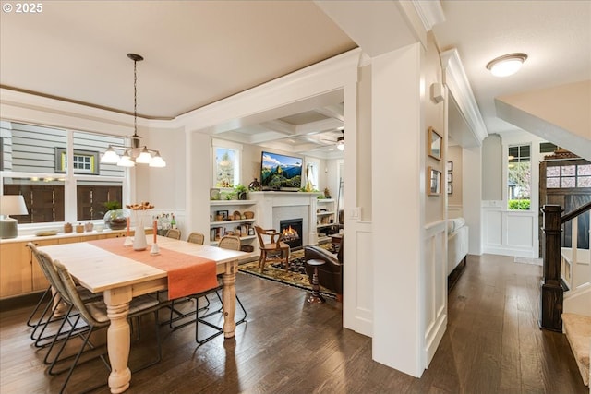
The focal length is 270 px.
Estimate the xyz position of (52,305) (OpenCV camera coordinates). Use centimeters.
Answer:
(-274, 123, 303)

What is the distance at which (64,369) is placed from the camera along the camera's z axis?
6.68ft

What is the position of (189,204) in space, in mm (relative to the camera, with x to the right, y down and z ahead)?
(-1764, 123, 4488)

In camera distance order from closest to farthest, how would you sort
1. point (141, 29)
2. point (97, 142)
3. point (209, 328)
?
point (141, 29) < point (209, 328) < point (97, 142)

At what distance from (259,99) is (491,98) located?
319 centimetres

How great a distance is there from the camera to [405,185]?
1930mm

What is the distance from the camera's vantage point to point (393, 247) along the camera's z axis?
6.55 ft

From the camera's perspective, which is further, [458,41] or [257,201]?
[257,201]

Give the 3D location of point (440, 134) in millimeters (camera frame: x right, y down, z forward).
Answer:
(1342, -579, 2482)

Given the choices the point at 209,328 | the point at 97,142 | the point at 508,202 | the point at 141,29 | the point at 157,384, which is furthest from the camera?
the point at 508,202

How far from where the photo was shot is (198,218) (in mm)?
4578

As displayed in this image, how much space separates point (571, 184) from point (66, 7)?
763 cm

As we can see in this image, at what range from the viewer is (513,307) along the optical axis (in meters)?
3.11

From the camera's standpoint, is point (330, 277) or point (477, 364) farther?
point (330, 277)

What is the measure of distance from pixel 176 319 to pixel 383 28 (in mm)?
3126

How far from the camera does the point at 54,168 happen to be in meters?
3.93

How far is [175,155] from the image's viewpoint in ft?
15.8

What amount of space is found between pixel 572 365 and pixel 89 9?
455cm

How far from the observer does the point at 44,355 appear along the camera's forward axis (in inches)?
86.9

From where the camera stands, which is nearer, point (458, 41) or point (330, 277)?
point (458, 41)

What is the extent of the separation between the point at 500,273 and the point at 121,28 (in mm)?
5964

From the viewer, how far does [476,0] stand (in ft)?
6.04

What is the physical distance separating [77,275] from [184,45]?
2.13 meters
